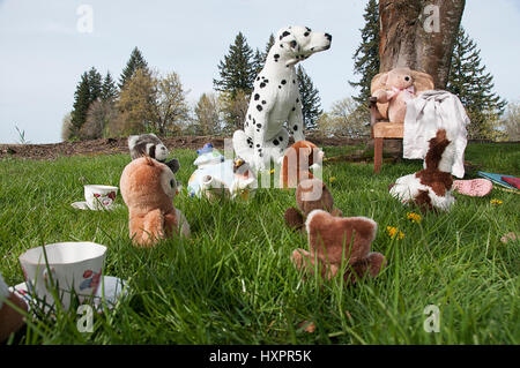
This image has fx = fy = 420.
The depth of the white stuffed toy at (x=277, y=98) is 6.5 feet.
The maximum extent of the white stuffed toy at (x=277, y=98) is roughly 2.3 feet.
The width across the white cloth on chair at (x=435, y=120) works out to 1.4 feet.
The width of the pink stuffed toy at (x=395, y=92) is 0.8 feet.
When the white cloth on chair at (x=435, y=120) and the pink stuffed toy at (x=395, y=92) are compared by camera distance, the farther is the pink stuffed toy.
